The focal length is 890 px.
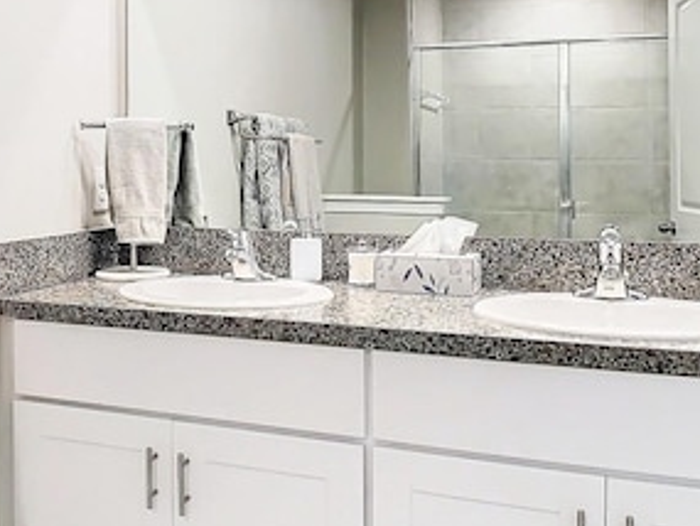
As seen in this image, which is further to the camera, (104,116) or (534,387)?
(104,116)

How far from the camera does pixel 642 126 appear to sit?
81.7 inches

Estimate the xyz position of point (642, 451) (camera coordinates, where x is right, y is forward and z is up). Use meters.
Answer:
(0.47, 1.55, -0.30)

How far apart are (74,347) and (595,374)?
1.04m

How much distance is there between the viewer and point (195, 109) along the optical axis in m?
2.33

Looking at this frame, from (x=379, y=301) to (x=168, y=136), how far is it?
0.74 meters

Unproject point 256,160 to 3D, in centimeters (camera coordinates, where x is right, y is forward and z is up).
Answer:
(-25, 230, 27)

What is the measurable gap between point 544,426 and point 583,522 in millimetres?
164

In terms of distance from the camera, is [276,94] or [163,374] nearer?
[163,374]

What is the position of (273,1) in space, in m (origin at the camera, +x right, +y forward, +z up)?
(-0.20, 2.26, 0.68)

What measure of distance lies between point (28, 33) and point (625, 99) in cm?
138

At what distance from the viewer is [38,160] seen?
6.67 ft

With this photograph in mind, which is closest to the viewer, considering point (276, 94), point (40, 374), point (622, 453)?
point (622, 453)

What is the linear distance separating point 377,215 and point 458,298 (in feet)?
1.09

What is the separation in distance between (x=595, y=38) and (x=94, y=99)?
125 centimetres

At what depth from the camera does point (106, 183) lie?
7.34 feet

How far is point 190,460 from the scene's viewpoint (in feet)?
5.87

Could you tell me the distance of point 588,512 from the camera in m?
1.58

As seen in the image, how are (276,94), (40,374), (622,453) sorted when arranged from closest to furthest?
(622,453), (40,374), (276,94)

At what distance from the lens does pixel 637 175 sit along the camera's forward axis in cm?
208

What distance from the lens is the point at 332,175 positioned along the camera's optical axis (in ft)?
7.38

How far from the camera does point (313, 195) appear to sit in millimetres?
2261

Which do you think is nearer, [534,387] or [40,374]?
[534,387]
